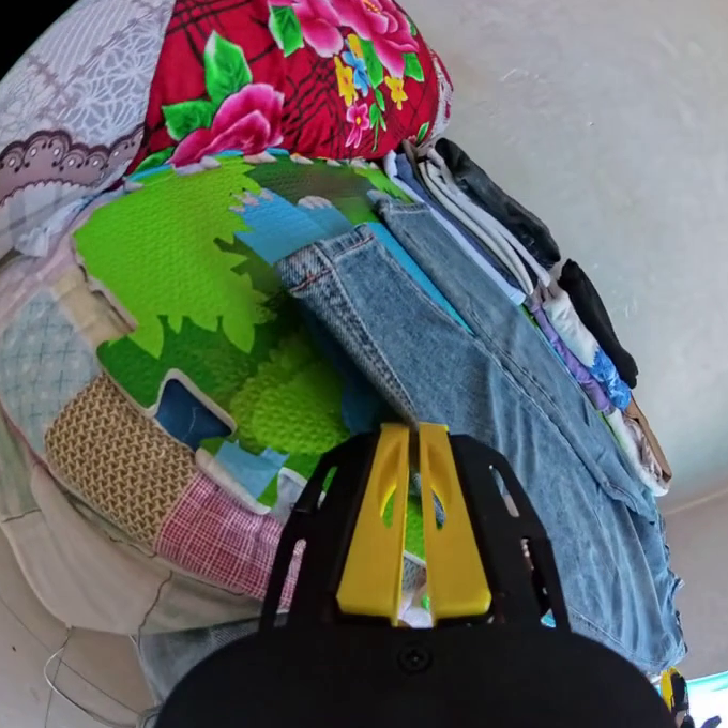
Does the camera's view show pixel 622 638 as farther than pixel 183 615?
Yes

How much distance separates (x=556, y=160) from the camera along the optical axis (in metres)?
0.65

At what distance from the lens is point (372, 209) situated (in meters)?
0.38

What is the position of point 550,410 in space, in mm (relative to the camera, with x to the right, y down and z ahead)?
(252, 57, 354)

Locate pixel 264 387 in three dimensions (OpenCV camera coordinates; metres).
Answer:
(-0.055, 0.011, 0.166)

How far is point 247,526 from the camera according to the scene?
0.13m

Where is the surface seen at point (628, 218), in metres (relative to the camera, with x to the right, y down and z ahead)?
(0.745, -0.483, 0.626)

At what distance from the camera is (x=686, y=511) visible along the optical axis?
0.93 meters

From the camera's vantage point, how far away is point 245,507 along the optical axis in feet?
0.45

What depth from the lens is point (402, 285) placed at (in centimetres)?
29.2

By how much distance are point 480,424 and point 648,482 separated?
2.990 ft

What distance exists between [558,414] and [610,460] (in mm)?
211

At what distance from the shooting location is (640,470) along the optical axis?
617 millimetres

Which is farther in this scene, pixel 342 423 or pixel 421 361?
pixel 421 361

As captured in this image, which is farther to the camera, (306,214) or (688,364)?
(688,364)

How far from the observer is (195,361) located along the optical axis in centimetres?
15.2

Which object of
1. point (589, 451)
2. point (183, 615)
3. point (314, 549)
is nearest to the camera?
point (314, 549)

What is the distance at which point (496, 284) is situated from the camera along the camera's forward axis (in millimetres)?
529

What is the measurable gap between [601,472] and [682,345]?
2.825 feet

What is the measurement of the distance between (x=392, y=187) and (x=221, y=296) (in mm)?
435

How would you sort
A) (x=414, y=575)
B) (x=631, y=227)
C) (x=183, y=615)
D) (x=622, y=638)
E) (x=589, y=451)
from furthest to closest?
(x=631, y=227)
(x=589, y=451)
(x=622, y=638)
(x=414, y=575)
(x=183, y=615)

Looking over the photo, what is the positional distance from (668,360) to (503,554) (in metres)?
1.27

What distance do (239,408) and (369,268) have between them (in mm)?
170
